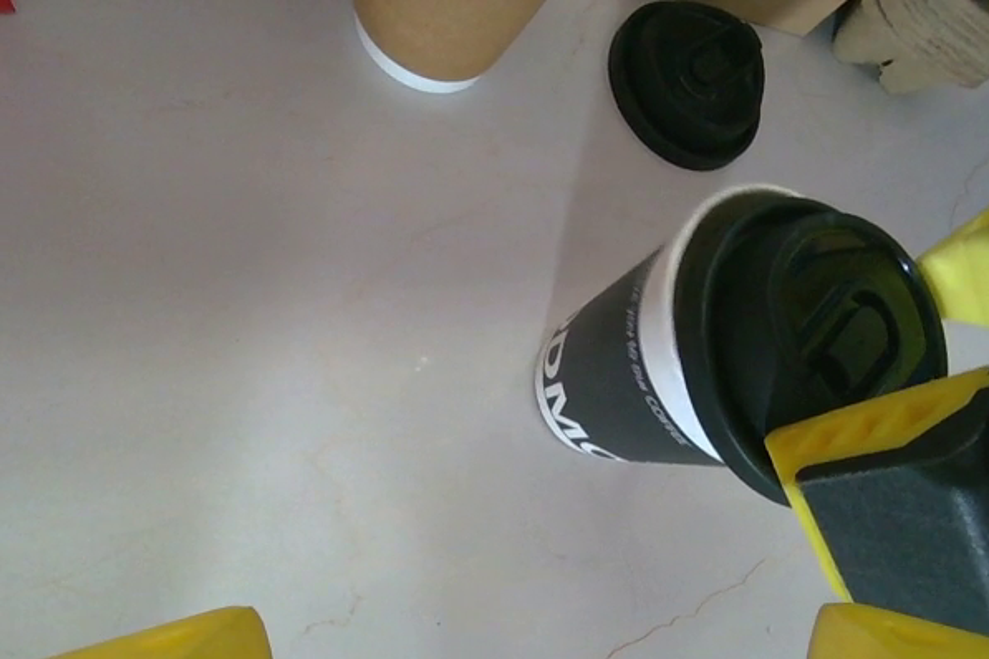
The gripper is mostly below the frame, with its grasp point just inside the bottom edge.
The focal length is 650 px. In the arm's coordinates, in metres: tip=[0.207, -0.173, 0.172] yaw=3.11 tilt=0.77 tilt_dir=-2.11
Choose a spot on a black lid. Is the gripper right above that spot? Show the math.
Black lid: pixel (686, 73)
Going straight down, the gripper lands at: (350, 578)
Gap right in the picture ≈ 0.143 m
Gap up in the picture ≈ 0.230 m
Picture right, in the arm's axes = (cos(yaw), sin(yaw)) = (cos(3.11), sin(3.11)) = (-1.000, 0.032)
Picture up, in the arm's axes = (-sin(yaw), cos(yaw)) = (-0.032, -1.000)
Move = gap right × picture right + gap up × picture up = 0.143 × (-1.000, 0.032) + 0.230 × (-0.032, -1.000) = (-0.150, -0.225) m
Goal = tip + move = (0.207, -0.173) + (-0.150, -0.225) = (0.057, -0.398) m
Length of the move = √((-0.150)² + (-0.225)²) = 0.270 m
Lined up (within 0.02 m)? 0.270 ≥ 0.02, so no
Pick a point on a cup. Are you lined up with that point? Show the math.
Cup: pixel (782, 313)
Going straight down, the gripper lands at: (350, 578)
Gap right in the picture ≈ 0.081 m
Gap up in the picture ≈ 0.068 m
Picture right, in the arm's axes = (cos(yaw), sin(yaw)) = (cos(3.11), sin(3.11)) = (-1.000, 0.032)
Picture up, in the arm's axes = (-sin(yaw), cos(yaw)) = (-0.032, -1.000)
Move = gap right × picture right + gap up × picture up = 0.081 × (-1.000, 0.032) + 0.068 × (-0.032, -1.000) = (-0.083, -0.065) m
Goal = tip + move = (0.207, -0.173) + (-0.083, -0.065) = (0.124, -0.238) m
Length of the move = √((-0.083)² + (-0.065)²) = 0.105 m
Lined up (within 0.02 m)? 0.105 ≥ 0.02, so no
